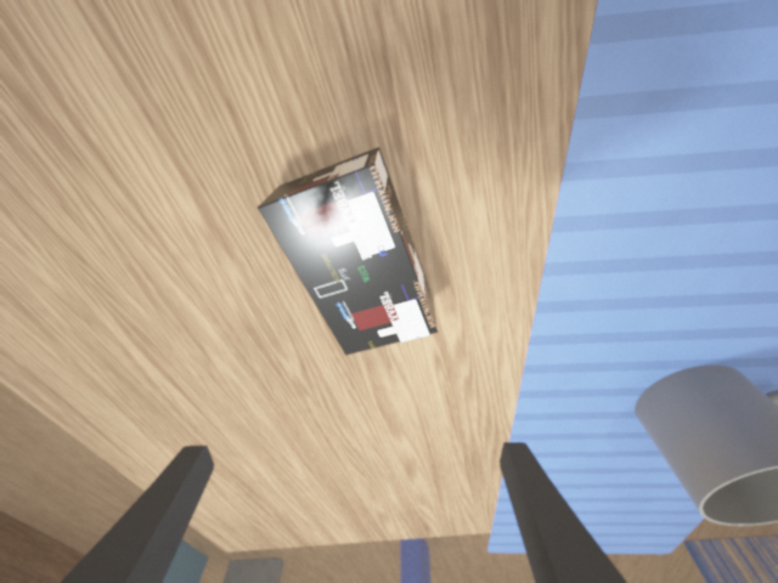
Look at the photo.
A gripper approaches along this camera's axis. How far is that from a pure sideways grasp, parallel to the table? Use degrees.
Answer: 56
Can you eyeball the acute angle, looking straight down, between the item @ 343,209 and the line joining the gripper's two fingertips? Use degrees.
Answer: 70
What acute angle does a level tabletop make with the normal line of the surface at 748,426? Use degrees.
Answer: 0
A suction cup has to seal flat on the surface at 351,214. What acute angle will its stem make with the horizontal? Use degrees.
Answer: 90
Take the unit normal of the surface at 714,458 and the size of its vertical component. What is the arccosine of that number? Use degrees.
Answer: 90
